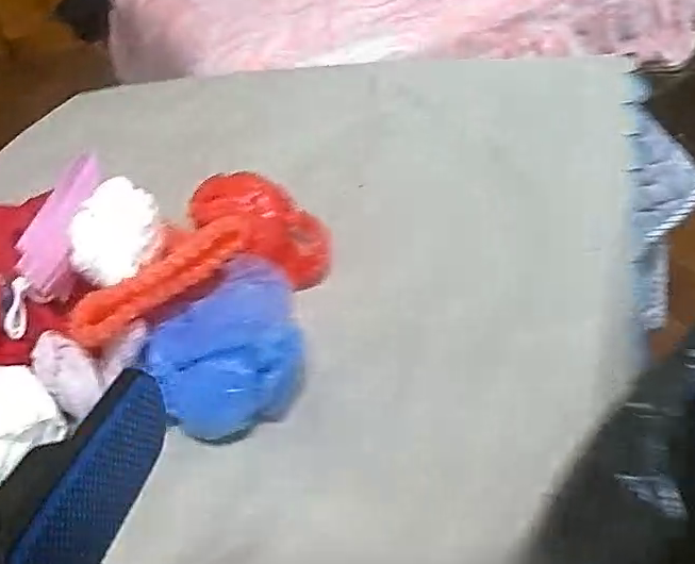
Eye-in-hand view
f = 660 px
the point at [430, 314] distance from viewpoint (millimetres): 295
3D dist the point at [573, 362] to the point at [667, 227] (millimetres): 310
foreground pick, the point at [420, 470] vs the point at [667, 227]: point at [420, 470]
